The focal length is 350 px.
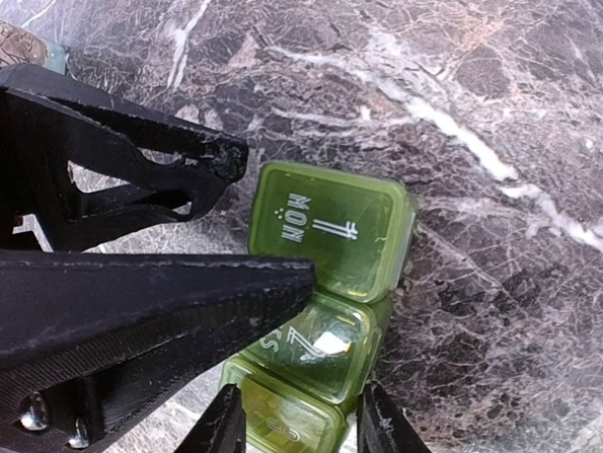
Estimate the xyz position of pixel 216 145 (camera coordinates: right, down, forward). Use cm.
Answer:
(-2.4, -2.3, 9.6)

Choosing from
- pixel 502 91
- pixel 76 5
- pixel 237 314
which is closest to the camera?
pixel 237 314

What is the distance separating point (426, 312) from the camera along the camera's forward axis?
9.6 cm

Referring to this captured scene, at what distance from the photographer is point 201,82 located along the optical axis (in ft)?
0.42

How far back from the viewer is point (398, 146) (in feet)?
0.32

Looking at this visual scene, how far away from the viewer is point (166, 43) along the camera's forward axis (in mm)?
138

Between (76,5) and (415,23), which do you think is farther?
(76,5)

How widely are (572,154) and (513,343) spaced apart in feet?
0.19

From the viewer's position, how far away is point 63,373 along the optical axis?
0.129ft

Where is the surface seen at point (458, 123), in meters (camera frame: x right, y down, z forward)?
(0.046, -0.030, 0.091)

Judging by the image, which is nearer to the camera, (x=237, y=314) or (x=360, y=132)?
(x=237, y=314)

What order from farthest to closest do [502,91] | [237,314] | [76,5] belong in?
[76,5] → [502,91] → [237,314]

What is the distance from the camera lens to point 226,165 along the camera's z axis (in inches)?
4.05

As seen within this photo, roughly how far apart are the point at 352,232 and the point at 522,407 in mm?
80

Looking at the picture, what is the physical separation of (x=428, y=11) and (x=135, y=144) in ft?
0.32

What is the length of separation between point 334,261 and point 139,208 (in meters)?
0.06

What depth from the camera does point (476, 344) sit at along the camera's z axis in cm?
9.0

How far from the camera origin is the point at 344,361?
0.264 ft

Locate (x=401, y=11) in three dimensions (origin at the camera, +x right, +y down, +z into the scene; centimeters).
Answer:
(3.3, -7.0, 9.5)

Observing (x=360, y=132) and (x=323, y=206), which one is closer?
(x=323, y=206)

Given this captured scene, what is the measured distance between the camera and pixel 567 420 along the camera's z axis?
76 millimetres

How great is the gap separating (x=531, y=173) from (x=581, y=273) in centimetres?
3.3

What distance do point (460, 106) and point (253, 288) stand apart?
7.7 cm
